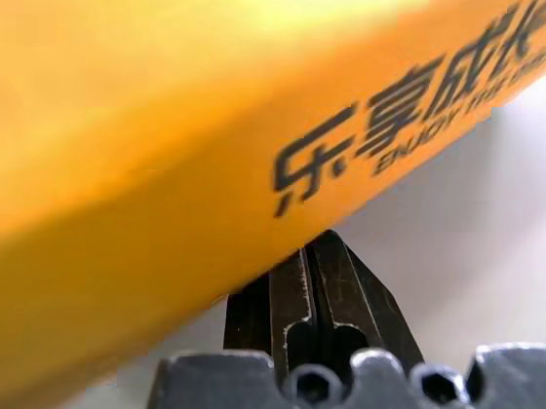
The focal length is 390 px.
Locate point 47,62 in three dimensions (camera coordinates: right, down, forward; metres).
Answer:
(-0.026, -0.016, 0.044)

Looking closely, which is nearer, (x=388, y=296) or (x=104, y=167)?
(x=104, y=167)

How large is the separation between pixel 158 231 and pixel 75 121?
0.017 metres

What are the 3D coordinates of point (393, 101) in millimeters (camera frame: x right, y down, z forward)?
(19, -17, 63)

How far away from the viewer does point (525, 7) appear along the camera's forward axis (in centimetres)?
6.6

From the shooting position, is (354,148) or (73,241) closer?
(73,241)

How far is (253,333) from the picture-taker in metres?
0.061

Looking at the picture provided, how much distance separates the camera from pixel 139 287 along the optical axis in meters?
0.060

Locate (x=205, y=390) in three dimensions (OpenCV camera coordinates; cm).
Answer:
(-0.8, 2.3, 4.6)

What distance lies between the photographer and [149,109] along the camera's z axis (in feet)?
0.140

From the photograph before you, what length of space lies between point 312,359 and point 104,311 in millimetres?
35

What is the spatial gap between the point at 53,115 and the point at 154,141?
1.1 cm

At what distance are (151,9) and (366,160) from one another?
0.043 meters

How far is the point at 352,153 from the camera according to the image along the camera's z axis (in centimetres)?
6.5

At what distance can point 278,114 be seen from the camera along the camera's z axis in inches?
1.97

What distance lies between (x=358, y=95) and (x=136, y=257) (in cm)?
4.1

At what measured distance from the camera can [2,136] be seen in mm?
41

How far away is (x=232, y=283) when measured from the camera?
66 millimetres

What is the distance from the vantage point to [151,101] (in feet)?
0.141

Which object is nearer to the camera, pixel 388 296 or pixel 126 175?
pixel 126 175
